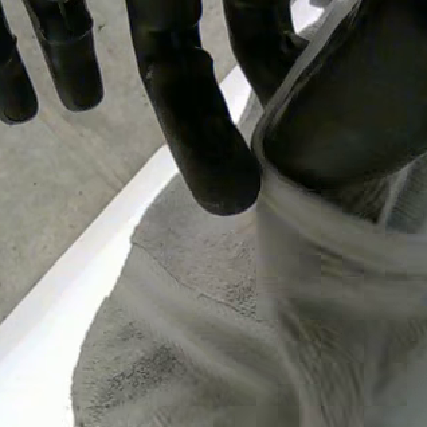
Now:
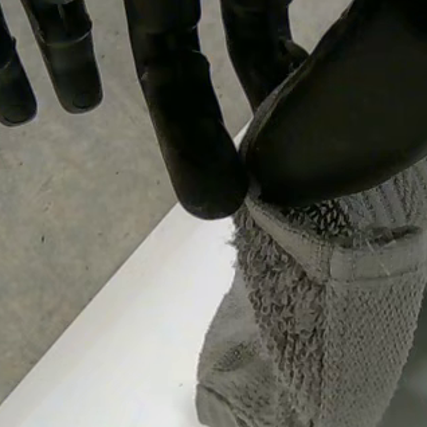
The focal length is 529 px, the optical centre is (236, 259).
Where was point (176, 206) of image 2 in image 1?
[101, 216]
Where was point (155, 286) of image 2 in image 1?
[64, 302]
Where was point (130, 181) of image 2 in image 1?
[49, 192]
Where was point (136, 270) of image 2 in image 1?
[51, 285]
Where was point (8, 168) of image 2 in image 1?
out of view
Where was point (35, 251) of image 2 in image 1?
out of view
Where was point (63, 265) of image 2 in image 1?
out of view
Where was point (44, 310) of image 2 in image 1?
out of view
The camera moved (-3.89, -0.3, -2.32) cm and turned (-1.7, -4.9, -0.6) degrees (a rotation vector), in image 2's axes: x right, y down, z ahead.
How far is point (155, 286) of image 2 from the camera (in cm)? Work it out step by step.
Same point in image 1: (64, 302)
Lens distortion: small
With the camera's turn undone = (64, 302) rotated by (1.7, 4.9, 0.6) degrees = (113, 284)
Disparity in x = 113 - 155 = -42 px
Pixels from centre = 113 - 236 = -123 px
Depth = (focal length * move right - pixels from centre * move ahead) / disparity = (529 * (-3.89) - (-123) * (-2.32)) / (-42) = (-2057.81 - 285.36) / (-42) = -2343.17 / (-42) = 55.8 cm
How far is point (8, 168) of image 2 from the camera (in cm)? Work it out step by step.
Same point in image 1: out of view, so can't triangulate
Estimated depth: about 65.1 cm
